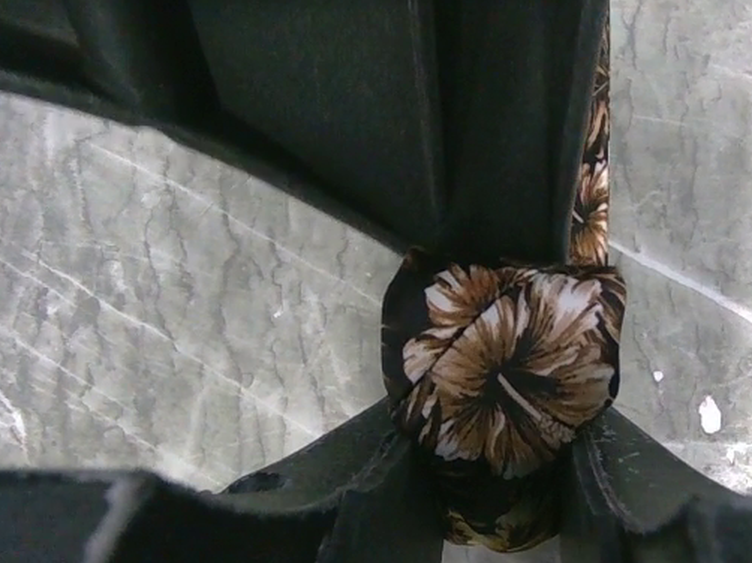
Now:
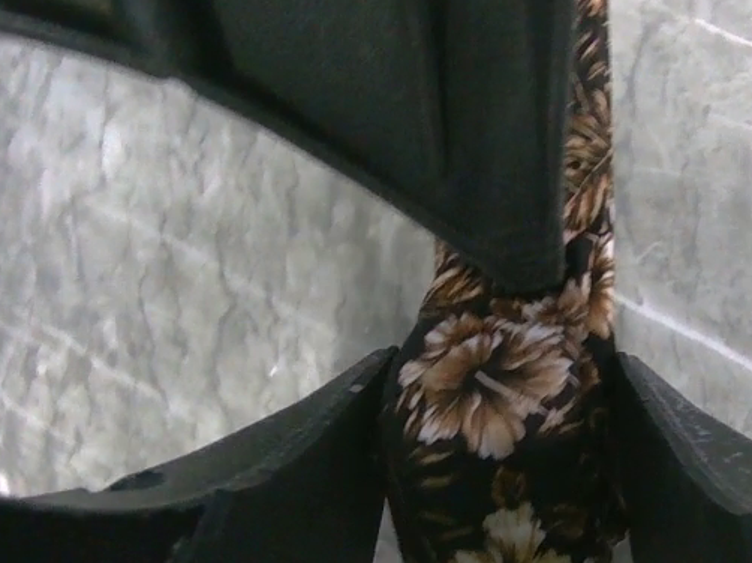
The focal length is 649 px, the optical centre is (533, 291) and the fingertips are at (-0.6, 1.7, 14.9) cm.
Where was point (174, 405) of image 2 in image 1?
[181, 346]
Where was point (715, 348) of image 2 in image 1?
[709, 295]
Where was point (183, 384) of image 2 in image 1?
[189, 325]
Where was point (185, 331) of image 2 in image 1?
[190, 275]
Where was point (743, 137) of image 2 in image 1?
[743, 86]
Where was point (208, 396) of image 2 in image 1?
[214, 337]
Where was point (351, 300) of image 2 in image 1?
[353, 246]
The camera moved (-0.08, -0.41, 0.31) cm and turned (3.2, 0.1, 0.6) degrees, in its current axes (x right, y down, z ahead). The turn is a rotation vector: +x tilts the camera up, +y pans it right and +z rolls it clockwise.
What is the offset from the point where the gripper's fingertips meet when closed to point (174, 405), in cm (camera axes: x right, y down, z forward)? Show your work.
In image 1: (181, 346)
Lens distortion: small
With the camera's turn undone = (181, 346) rotated by (-3.2, -0.1, -0.6) degrees = (178, 387)
Disparity in y = 387 - 405 = -18 px
Pixels from centre = 387 - 291 = 96 px
Depth = (focal length * move down - pixels from centre * move ahead) / disparity = (649 * (-0.41) - 96 * 0.31) / (-18) = (-266.09 - 29.76) / (-18) = -295.85 / (-18) = 16.4 cm
Right of the camera = (x - centre x) * depth / focal length = (174 - 533) * 16.4 / 649 = -9.1 cm
Down from the camera = (y - centre y) * depth / focal length = (405 - 291) * 16.4 / 649 = 2.9 cm
Offset = (right, down, depth) - fingertips = (-9.1, 2.9, 16.4) - (-0.6, 1.7, 14.9) = (-8.5, 1.2, 1.5) cm
If I closed now, would that point be between the fingertips? no
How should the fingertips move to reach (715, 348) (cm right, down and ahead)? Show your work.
In image 1: (709, 295)
Lens distortion: small
With the camera's turn undone = (709, 295) rotated by (-3.2, -0.1, -0.6) degrees = (708, 329)
Disparity in y = 329 - 348 = -19 px
Pixels from centre = 329 - 291 = 38 px
Depth = (focal length * move down - pixels from centre * move ahead) / disparity = (649 * (-0.41) - 38 * 0.31) / (-19) = (-266.09 - 11.78) / (-19) = -277.87 / (-19) = 14.6 cm
Right of the camera = (x - centre x) * depth / focal length = (715 - 533) * 14.6 / 649 = 4.1 cm
Down from the camera = (y - centre y) * depth / focal length = (348 - 291) * 14.6 / 649 = 1.3 cm
Offset = (right, down, depth) - fingertips = (4.1, 1.3, 14.6) - (-0.6, 1.7, 14.9) = (4.7, -0.4, -0.3) cm
If I closed now, would that point be between the fingertips? maybe
